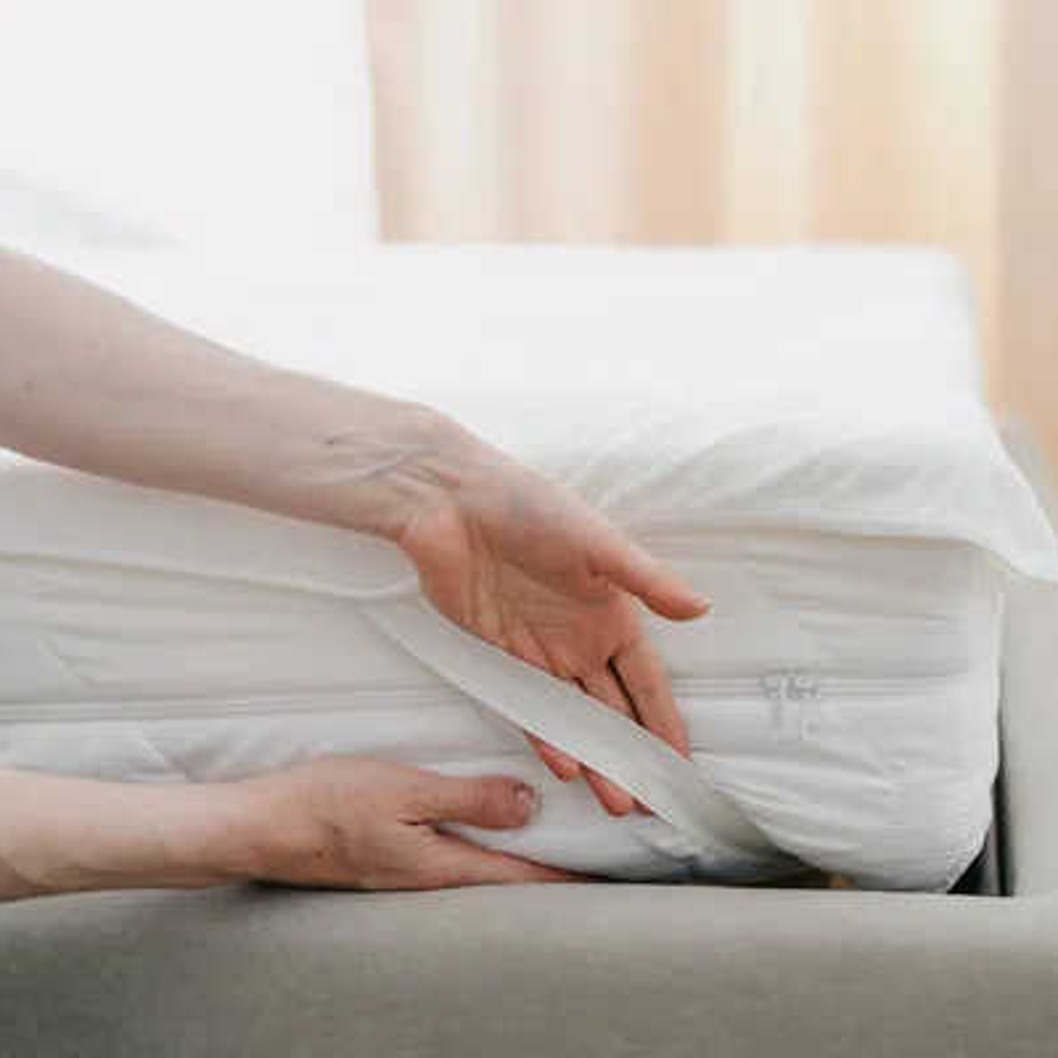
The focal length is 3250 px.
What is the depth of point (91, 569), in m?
1.76
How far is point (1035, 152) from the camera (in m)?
3.82
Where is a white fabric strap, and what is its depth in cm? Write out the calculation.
Pixel: (577, 728)
Opposite edges: (366, 601), (789, 860)
Apparent span = sqrt((789 - 366)^2 + (860 - 601)^2) = 496 px
Actual span: about 26.7 cm
Distance from the camera = focal length * actual span / apparent span = 3250 * 26.7 / 496 = 174.9 cm
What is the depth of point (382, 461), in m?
1.72
